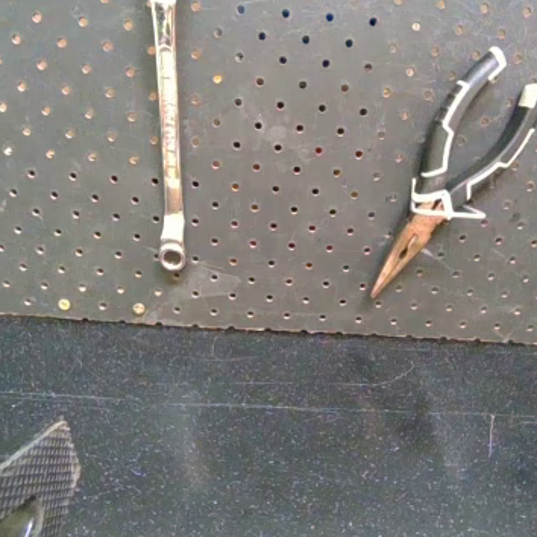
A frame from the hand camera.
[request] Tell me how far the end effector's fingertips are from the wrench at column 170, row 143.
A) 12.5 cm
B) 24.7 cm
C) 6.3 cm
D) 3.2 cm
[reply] B)
